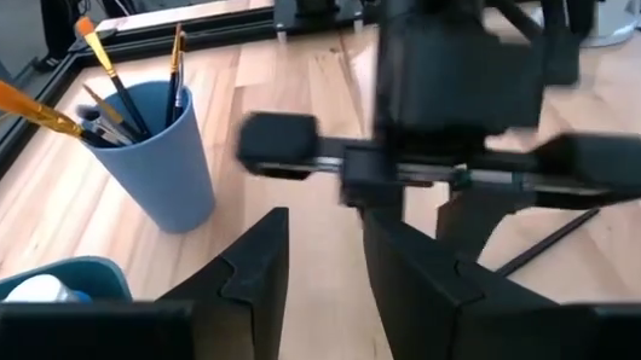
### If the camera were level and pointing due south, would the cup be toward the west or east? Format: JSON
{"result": "east"}

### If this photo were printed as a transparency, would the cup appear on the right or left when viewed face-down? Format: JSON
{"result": "right"}

